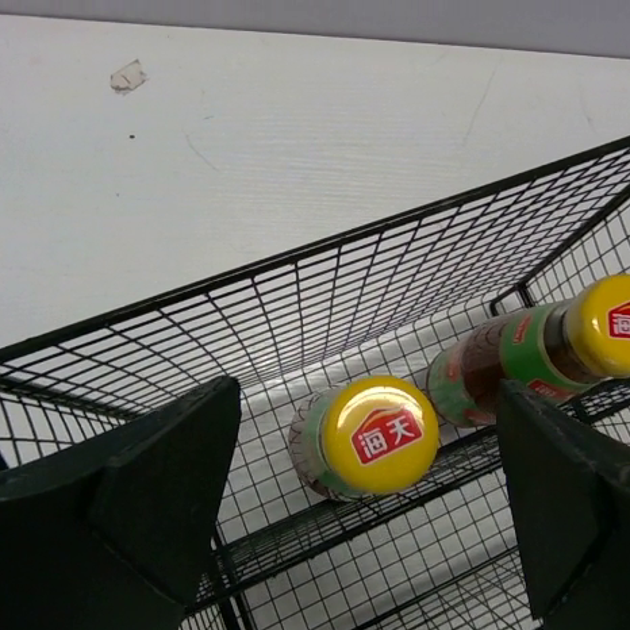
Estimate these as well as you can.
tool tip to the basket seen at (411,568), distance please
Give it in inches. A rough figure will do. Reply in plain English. The Euclidean distance from the gripper fingertips to the basket is 10 inches.
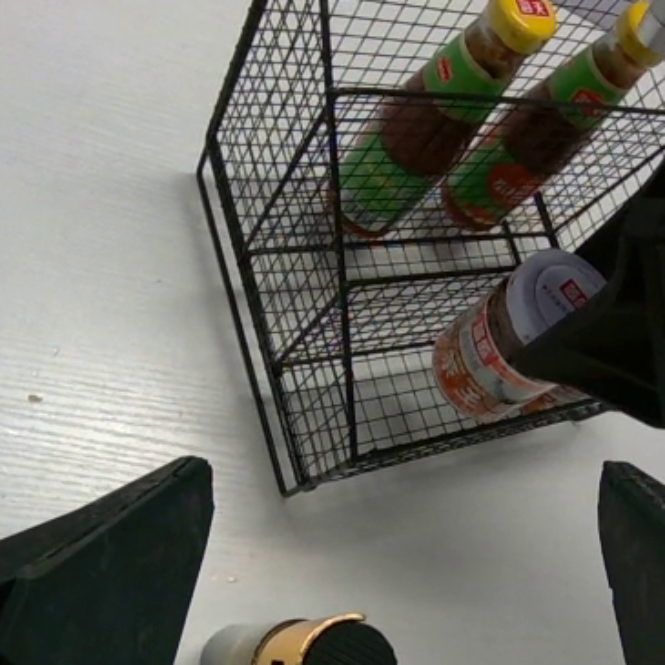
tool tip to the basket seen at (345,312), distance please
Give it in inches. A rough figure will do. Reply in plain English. The Euclidean distance from the gripper fingertips to the basket is 7 inches.
